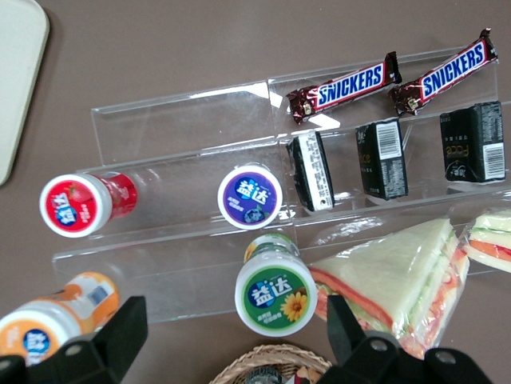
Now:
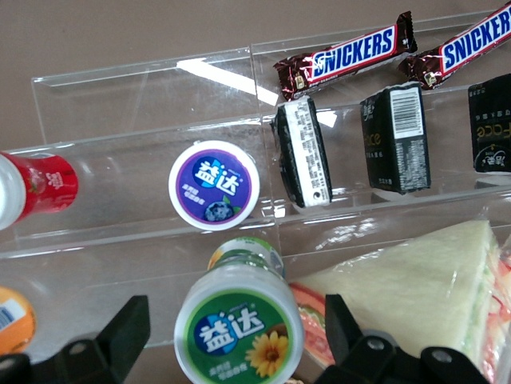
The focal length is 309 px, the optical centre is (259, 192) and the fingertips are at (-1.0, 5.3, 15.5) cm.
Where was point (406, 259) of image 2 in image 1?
[387, 247]
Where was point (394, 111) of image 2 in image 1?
[379, 139]
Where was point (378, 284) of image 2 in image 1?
[366, 263]
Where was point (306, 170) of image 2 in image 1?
[315, 183]
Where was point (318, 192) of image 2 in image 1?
[324, 200]
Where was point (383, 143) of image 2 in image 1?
[372, 162]
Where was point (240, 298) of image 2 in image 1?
[276, 271]
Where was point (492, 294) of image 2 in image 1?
[445, 270]
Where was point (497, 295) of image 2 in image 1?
[449, 271]
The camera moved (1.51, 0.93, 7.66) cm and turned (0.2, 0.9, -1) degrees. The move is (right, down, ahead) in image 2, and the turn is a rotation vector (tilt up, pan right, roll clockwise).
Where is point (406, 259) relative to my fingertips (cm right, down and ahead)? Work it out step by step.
Same point in image 1: (387, 247)
Lens distortion: small
Corrected for the turn = (387, 247) rotated by (-0.2, -0.9, 1) degrees = (380, 250)
Parallax in x = 380 - 406 = -26 px
Pixels from centre = 380 - 259 = 121 px
Depth = (focal length * move right - pixels from centre * move ahead) / parallax = (309 * 1.51 - 121 * 7.66) / (-26) = (466.59 - 926.86) / (-26) = -460.27 / (-26) = 17.7 cm
Right of the camera = (x - centre x) * depth / focal length = (406 - 259) * 17.7 / 309 = 8.4 cm
Down from the camera = (y - centre y) * depth / focal length = (259 - 192) * 17.7 / 309 = 3.8 cm
From the fingertips = (right, down, depth) - fingertips = (8.4, 3.8, 17.7) - (-1.0, 5.3, 15.5) = (9.4, -1.5, 2.2) cm
If I closed now, would that point be between the fingertips? no
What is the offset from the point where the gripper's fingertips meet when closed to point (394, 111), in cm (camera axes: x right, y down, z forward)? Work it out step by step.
Same point in image 1: (379, 139)
Lens distortion: small
Corrected for the turn = (379, 139) rotated by (-0.2, -0.9, 1) degrees = (374, 142)
Parallax in y = 142 - 111 = 31 px
Pixels from centre = 142 - 192 = -50 px
Depth = (focal length * move down - pixels from centre * move ahead) / parallax = (309 * 0.93 - (-50) * 7.66) / 31 = (287.37 - (-383)) / 31 = 670.37 / 31 = 21.6 cm
Right of the camera ~ 9.6 cm
Down from the camera ~ -5.7 cm
From the fingertips = (right, down, depth) - fingertips = (9.6, -5.7, 21.6) - (-1.0, 5.3, 15.5) = (10.6, -11.0, 6.1) cm
If I closed now, would that point be between the fingertips? no
